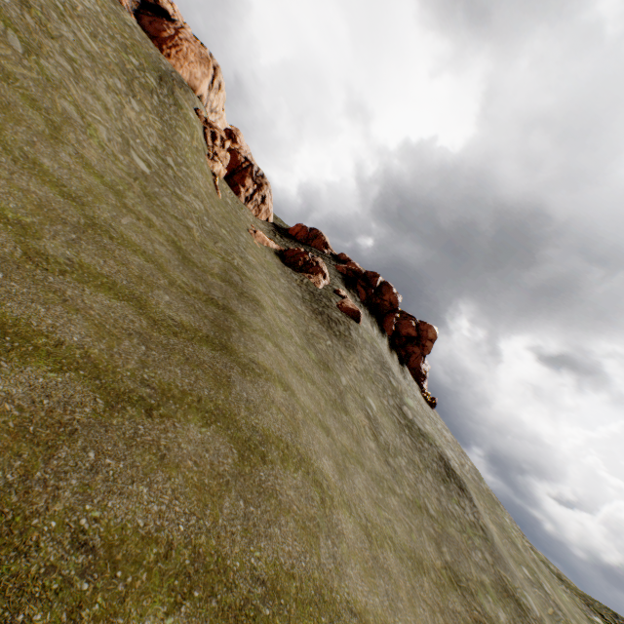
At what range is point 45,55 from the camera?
45.4 feet

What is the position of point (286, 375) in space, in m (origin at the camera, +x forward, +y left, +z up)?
(12.65, 1.05, -2.59)

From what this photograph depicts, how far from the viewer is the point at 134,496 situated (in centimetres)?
496

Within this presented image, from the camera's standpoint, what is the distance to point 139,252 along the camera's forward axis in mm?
11219

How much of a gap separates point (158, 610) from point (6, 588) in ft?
6.01

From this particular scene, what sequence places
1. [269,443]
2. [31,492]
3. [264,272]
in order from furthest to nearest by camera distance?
[264,272]
[269,443]
[31,492]

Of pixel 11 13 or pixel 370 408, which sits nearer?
pixel 11 13

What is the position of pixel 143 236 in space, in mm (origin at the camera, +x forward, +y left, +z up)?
(12375, 6671, 2997)

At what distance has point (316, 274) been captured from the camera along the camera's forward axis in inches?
1325

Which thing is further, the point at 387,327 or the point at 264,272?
the point at 387,327

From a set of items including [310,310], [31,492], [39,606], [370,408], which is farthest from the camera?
[310,310]

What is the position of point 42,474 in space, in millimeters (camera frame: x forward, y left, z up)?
(4375, 3780, -2276)

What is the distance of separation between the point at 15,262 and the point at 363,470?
14011 mm

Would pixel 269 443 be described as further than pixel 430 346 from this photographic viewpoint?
No

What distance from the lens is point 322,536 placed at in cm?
773

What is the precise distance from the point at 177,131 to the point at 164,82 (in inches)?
236

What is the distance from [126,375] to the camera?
668cm

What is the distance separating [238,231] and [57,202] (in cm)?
1803

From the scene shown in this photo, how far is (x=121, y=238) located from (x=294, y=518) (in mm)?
10260

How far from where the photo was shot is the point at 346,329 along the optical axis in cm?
2777

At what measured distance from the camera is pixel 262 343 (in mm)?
12812

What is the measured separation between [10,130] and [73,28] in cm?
1424

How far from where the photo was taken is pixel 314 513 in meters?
8.05
